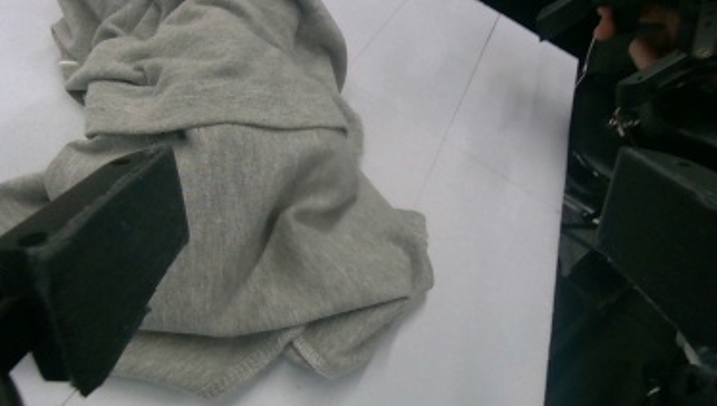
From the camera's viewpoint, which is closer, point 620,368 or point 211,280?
point 211,280

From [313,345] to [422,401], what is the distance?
67mm

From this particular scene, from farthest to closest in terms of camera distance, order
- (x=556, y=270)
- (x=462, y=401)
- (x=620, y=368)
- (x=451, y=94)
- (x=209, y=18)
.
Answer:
(x=451, y=94) > (x=556, y=270) > (x=620, y=368) > (x=462, y=401) > (x=209, y=18)

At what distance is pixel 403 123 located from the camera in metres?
0.312

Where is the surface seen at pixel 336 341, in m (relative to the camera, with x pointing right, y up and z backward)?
(-0.009, -0.060, -0.179)

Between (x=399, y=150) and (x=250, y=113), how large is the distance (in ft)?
0.466

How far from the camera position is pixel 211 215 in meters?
0.159

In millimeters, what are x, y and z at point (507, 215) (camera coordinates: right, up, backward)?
(107, -9, -298)

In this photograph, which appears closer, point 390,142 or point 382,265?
point 382,265

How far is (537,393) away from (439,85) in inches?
9.66

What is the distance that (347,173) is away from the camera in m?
0.207

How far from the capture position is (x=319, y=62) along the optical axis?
250 millimetres

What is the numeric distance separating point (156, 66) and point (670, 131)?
0.365 metres

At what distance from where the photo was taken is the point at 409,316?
22.6 cm

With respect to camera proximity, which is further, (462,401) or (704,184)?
(462,401)

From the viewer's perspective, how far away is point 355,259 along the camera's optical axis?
0.200 metres

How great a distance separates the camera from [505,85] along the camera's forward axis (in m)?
0.394

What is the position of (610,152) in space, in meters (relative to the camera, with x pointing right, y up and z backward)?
(0.546, 0.110, -0.885)

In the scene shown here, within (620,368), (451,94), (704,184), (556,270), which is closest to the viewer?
(704,184)

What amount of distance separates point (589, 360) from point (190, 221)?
24.5cm

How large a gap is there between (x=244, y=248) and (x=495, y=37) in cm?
38.6

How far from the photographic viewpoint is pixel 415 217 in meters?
0.252

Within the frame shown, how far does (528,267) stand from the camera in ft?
0.909
